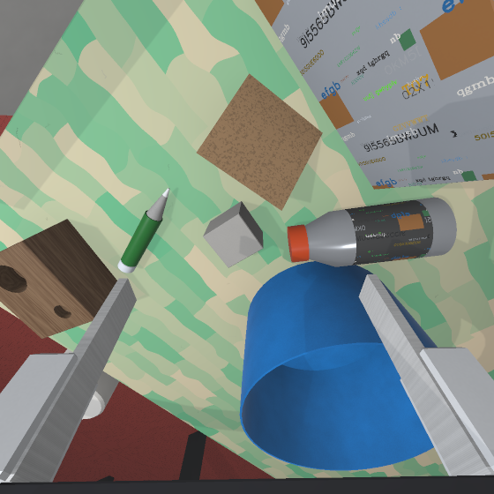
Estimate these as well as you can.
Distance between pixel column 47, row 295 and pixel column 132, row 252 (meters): 0.075 meters
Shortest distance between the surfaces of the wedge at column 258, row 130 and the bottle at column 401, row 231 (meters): 0.022 meters
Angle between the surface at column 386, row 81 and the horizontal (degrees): 64 deg
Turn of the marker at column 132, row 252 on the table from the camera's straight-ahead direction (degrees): 30 deg
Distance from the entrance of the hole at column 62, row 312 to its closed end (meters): 0.008 meters
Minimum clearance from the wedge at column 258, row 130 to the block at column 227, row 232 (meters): 0.021 meters
